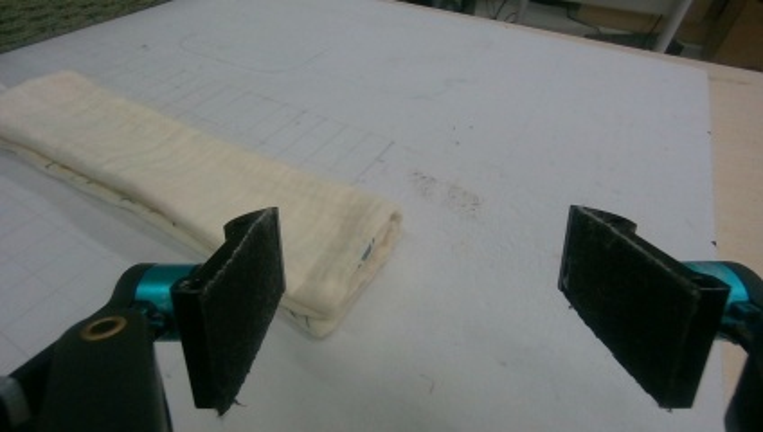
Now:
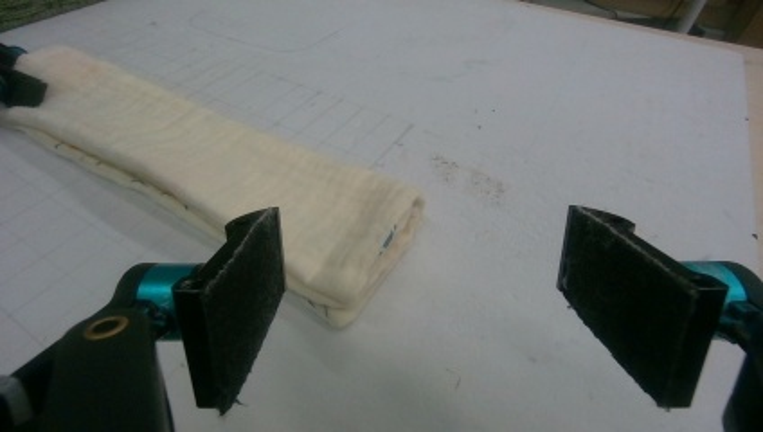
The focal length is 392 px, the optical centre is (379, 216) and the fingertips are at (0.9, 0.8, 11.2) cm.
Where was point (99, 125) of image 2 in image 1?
[91, 145]
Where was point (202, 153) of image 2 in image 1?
[190, 172]
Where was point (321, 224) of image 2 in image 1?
[304, 239]
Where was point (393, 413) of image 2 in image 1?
[370, 417]
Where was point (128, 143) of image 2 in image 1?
[119, 163]
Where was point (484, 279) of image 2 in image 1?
[459, 289]
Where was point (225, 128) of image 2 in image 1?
[213, 148]
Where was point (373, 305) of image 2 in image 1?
[352, 315]
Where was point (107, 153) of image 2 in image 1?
[97, 173]
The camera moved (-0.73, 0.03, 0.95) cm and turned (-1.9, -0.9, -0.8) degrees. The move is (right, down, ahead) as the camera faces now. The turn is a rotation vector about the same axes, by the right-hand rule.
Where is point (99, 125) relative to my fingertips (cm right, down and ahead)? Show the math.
Match in image 1: (91, 145)
Lens distortion: small
Without the rotation = (91, 145) rotated by (1.9, 0.9, 0.8) degrees = (100, 128)
Disparity in y = 128 - 125 = 3 px, too small to triangulate
Depth ≈ 22.3 cm
Right of the camera ≈ -16.1 cm
Down from the camera ≈ -5.3 cm
From the fingertips = (right, down, depth) - fingertips = (-16.1, -5.3, 22.3) - (0.9, 0.8, 11.2) = (-17.0, -6.1, 11.1) cm
Between the fingers? no
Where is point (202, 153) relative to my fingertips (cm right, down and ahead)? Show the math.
Match in image 1: (190, 172)
Lens distortion: small
Without the rotation = (190, 172) rotated by (1.9, 0.9, 0.8) degrees = (197, 157)
Disparity in x = 197 - 202 = -5 px, too small to triangulate
Depth ≈ 20.8 cm
Right of the camera = (x - centre x) × depth / focal length = (202 - 379) × 20.8 / 392 = -9.4 cm
Down from the camera = (y - centre y) × depth / focal length = (153 - 216) × 20.8 / 392 = -3.3 cm
From the fingertips = (right, down, depth) - fingertips = (-9.4, -3.3, 20.8) - (0.9, 0.8, 11.2) = (-10.3, -4.1, 9.6) cm
Between the fingers? no
